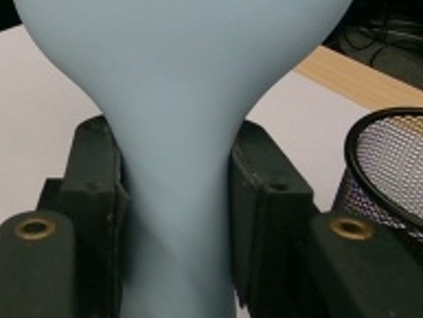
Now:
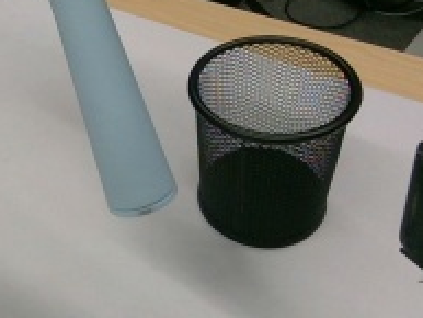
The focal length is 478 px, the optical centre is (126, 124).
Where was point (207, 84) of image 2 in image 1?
[359, 150]
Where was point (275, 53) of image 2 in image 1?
out of view
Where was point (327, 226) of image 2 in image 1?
out of view
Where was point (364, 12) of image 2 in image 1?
out of view
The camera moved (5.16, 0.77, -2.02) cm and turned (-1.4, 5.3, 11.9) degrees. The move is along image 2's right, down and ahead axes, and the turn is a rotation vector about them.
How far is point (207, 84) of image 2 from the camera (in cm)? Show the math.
Same point in image 1: (359, 150)
Lens distortion: small
With the camera's turn undone = (359, 150) rotated by (1.4, -5.3, -11.9) degrees = (306, 95)
Shift in x = 306 - 207 = 99 px
Pixels from centre = 306 - 126 = 180 px
Depth = (focal length × move right - pixels from centre × move ahead) / shift = (478 × 5.16 - 180 × (-2.02)) / 99 = (2466.48 - (-363.6)) / 99 = 2830.08 / 99 = 28.6 cm
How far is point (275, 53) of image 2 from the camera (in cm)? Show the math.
Same point in image 1: out of view, so can't triangulate
Estimated depth ≈ 28.9 cm
